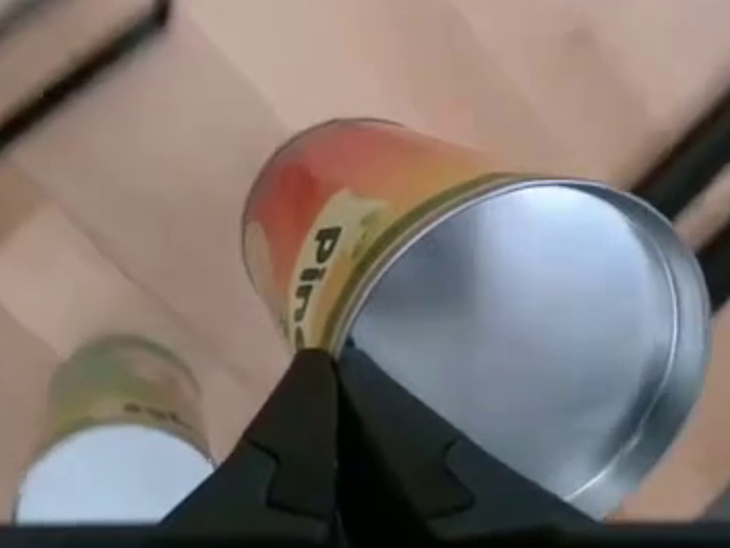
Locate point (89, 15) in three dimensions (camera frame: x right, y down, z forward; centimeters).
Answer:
(-11.3, -10.6, 26.1)

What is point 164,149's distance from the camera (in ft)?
0.92

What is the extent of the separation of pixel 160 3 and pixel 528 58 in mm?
172

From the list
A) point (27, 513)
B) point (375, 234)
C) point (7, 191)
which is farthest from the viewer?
point (7, 191)

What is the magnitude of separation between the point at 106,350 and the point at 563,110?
9.58 inches

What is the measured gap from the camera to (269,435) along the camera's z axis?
0.07m

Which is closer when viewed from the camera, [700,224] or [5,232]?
[5,232]

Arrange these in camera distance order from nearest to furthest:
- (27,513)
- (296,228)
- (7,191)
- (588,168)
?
(296,228) → (27,513) → (7,191) → (588,168)

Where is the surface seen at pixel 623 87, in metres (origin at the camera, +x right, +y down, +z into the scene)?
(0.126, -0.092, 0.348)

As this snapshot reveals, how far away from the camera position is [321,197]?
142mm

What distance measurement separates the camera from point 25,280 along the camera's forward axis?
0.27m

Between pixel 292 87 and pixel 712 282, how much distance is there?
9.06 inches

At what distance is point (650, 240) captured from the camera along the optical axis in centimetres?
13.2

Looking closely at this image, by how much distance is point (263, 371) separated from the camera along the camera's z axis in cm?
31.0

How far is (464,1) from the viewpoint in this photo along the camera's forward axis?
1.026ft

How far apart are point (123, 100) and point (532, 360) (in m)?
0.21

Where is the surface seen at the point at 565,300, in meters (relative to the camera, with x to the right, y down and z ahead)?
(0.036, 0.005, 0.130)

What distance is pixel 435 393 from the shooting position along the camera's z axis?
122 millimetres

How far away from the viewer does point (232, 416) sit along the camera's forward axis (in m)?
0.31

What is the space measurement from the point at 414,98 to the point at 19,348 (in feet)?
0.68

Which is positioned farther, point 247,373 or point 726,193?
point 726,193

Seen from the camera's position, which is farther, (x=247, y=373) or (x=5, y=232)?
(x=247, y=373)

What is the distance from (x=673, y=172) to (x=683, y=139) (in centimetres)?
2.5
